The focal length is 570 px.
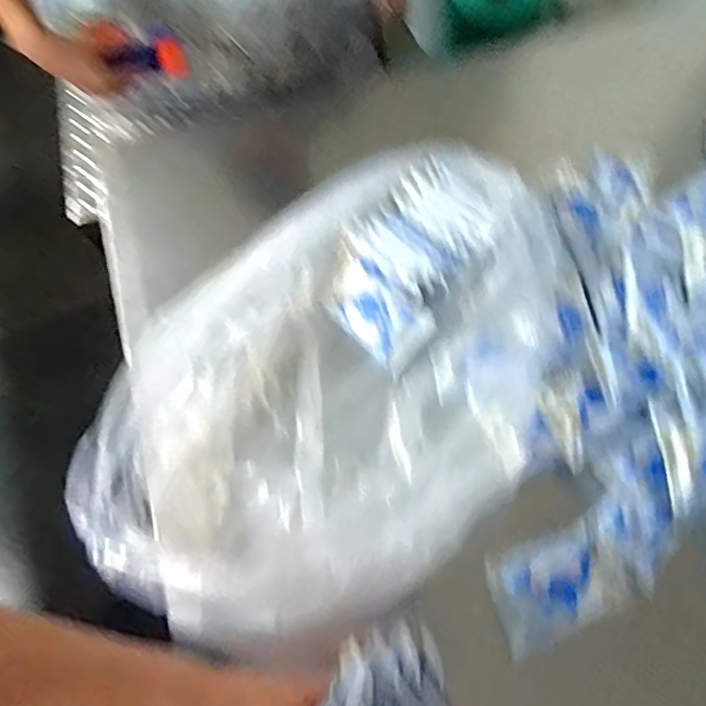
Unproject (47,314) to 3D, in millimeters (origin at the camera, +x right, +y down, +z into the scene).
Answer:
(-824, -112, 1650)

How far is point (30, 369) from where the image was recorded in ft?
5.508

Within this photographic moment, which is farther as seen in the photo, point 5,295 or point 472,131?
point 5,295

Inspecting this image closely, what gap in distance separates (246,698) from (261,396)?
1.156 ft

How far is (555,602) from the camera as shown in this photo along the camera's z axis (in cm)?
59.8

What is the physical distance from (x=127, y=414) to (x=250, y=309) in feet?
0.588

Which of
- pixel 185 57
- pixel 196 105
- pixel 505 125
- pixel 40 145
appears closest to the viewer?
pixel 185 57

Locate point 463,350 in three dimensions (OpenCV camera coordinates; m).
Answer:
(0.134, -0.005, 0.671)

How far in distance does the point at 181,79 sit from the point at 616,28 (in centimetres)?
100.0

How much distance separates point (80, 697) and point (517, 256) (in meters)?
0.578

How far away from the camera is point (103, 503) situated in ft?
2.056

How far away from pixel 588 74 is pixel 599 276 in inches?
34.75

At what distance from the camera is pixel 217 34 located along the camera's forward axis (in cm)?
107.9

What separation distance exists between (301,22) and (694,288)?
89.4 centimetres

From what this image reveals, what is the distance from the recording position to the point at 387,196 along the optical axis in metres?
0.719

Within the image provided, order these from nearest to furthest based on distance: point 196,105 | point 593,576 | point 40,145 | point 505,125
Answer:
point 593,576
point 196,105
point 505,125
point 40,145

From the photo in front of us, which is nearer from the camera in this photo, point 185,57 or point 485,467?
point 485,467

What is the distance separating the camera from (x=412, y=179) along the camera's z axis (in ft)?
2.344

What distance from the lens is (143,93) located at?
1123 mm

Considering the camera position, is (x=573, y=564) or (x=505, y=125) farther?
(x=505, y=125)

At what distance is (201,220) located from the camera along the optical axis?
137.9 cm

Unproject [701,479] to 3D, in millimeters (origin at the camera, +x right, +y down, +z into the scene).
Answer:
(379, 137, 593)

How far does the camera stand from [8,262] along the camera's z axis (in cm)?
166.6
